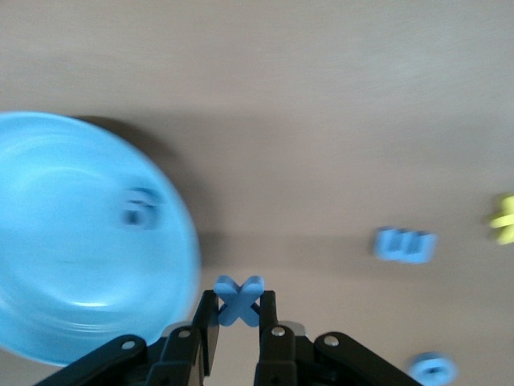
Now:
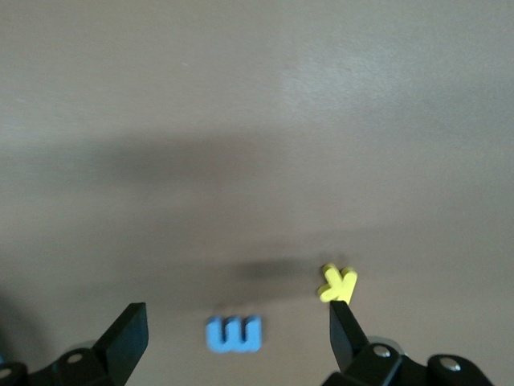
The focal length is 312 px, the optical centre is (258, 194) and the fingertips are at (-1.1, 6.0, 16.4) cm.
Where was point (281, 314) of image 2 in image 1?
[453, 233]
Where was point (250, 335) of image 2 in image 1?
[422, 247]
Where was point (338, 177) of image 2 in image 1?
out of view
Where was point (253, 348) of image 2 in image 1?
[418, 260]
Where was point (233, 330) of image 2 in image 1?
[405, 241]
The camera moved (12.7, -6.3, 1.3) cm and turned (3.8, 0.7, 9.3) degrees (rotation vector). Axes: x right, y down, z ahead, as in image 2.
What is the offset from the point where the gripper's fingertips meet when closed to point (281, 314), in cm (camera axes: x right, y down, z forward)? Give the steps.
In image 1: (453, 233)
Lens distortion: small
Corrected for the turn = (453, 233) rotated by (-3.8, -0.7, -9.3) degrees = (455, 222)
Disparity in x = 455 − 281 = 174 px
Pixels from centre = 455 − 258 = 197 px
Depth = (focal length × move right − pixels from centre × move ahead) / disparity = (312 × 12.7 − 197 × 1.3) / 174 = (3962.4 − 256.1) / 174 = 3706.3 / 174 = 21.3 cm
Right of the camera = (x − centre x) × depth / focal length = (281 − 258) × 21.3 / 312 = 1.6 cm
Down from the camera = (y − centre y) × depth / focal length = (314 − 194) × 21.3 / 312 = 8.2 cm
From the fingertips = (right, down, depth) − fingertips = (1.6, 8.2, 21.3) − (-1.1, 6.0, 16.4) = (2.7, 2.2, 4.9) cm
Between the fingers? no
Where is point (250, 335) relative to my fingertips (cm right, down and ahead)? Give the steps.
In image 1: (422, 247)
Lens distortion: small
Corrected for the turn = (422, 247) rotated by (-3.8, -0.7, -9.3) degrees = (427, 241)
Disparity in x = 427 − 250 = 177 px
Pixels from centre = 427 − 258 = 169 px
Depth = (focal length × move right − pixels from centre × move ahead) / disparity = (312 × 12.7 − 169 × 1.3) / 177 = (3962.4 − 219.7) / 177 = 3742.7 / 177 = 21.1 cm
Right of the camera = (x − centre x) × depth / focal length = (250 − 258) × 21.1 / 312 = -0.5 cm
Down from the camera = (y − centre y) × depth / focal length = (335 − 194) × 21.1 / 312 = 9.5 cm
From the fingertips = (right, down, depth) − fingertips = (-0.5, 9.5, 21.1) − (-1.1, 6.0, 16.4) = (0.6, 3.5, 4.7) cm
Between the fingers? no
